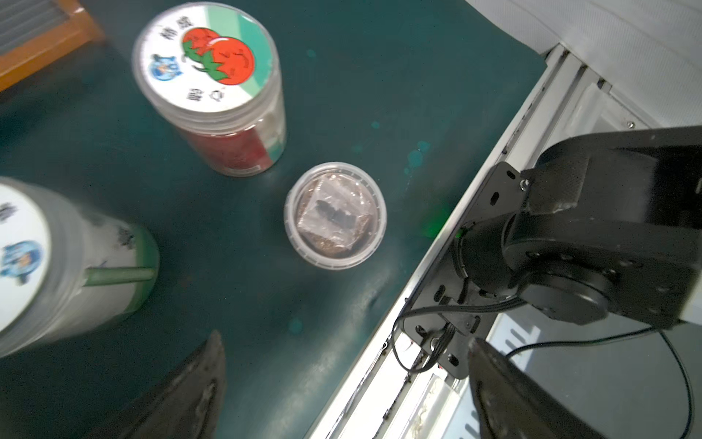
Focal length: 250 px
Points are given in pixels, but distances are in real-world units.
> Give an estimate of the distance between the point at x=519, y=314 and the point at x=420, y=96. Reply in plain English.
It comes to 9.1 inches.
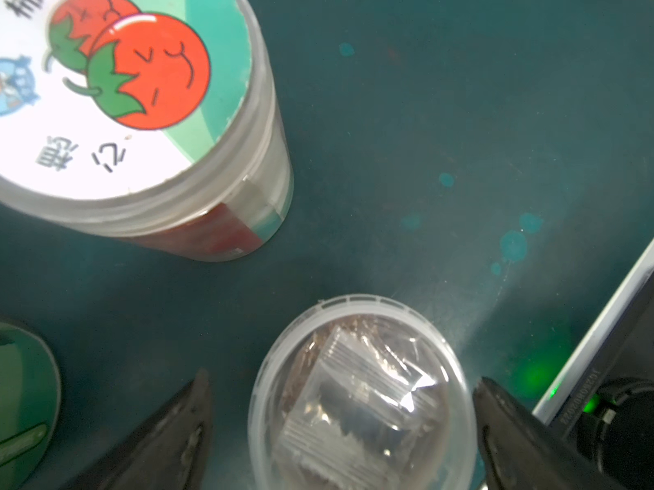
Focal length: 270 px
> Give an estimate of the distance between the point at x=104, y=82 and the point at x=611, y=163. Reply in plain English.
It comes to 10.2 inches.
